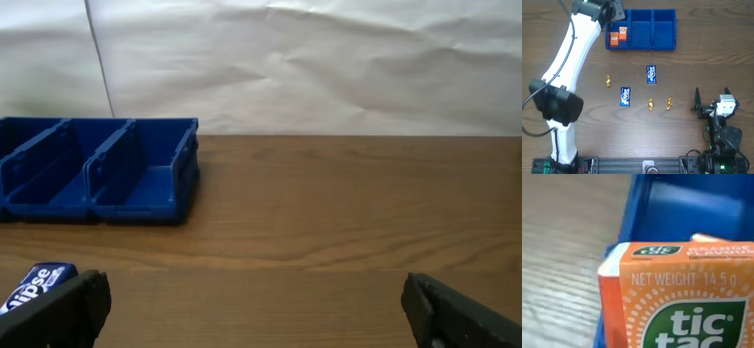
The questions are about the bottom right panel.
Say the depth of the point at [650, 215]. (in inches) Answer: about 12.6 in
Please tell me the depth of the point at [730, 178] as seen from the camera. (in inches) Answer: about 11.0 in
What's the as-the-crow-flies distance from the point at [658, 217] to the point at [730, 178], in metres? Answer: about 0.072 m
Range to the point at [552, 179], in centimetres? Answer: about 32.8 cm
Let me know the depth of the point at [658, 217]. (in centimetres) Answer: about 32.0 cm
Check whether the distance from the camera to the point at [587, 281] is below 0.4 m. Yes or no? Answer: yes
